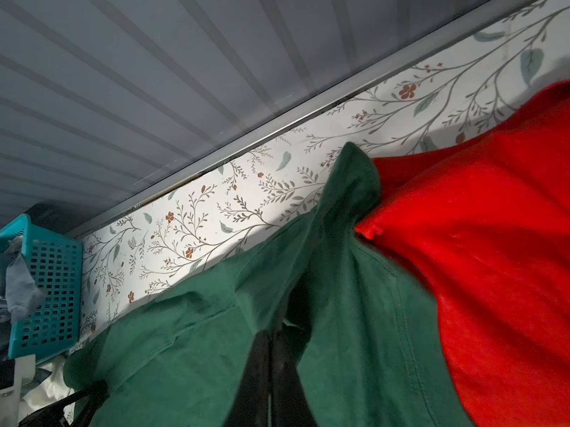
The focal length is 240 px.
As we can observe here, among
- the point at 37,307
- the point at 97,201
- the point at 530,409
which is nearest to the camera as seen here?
the point at 530,409

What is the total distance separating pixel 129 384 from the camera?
359mm

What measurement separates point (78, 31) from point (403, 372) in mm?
384

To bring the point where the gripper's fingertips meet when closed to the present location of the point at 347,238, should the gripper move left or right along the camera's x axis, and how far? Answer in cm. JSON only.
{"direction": "right", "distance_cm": 6.4}

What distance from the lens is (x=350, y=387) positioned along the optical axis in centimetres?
21.7

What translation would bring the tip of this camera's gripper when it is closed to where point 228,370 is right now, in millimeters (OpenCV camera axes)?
(-63, 130, 196)

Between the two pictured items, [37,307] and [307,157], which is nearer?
[307,157]

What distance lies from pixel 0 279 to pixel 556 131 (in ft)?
2.247

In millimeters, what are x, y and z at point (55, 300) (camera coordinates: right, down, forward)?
(-416, 147, 414)

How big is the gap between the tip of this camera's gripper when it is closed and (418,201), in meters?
0.157

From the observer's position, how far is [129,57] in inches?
8.95

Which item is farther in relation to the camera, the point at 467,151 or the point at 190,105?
the point at 190,105

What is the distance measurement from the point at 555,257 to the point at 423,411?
5.32 inches

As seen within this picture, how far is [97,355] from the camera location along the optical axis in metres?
0.375

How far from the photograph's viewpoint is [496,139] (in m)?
0.186

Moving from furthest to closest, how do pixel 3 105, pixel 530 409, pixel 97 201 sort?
pixel 97 201, pixel 3 105, pixel 530 409

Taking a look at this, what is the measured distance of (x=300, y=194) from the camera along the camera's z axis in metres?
0.294

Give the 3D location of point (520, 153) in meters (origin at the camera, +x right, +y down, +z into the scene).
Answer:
(0.167, -0.041, 0.181)

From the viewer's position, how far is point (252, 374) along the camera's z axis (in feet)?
0.233

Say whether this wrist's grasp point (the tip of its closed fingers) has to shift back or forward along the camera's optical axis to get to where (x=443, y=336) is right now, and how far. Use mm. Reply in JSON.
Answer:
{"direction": "forward", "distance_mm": 90}

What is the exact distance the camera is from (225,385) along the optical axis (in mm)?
290

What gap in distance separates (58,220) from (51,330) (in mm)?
235

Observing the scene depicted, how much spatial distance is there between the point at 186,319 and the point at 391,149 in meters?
0.326

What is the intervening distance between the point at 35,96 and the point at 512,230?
17.80 inches

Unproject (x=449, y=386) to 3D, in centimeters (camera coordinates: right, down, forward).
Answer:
(11.7, 11.6, 18.2)

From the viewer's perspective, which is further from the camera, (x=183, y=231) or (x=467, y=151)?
(x=183, y=231)

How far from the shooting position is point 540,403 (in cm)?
16.0
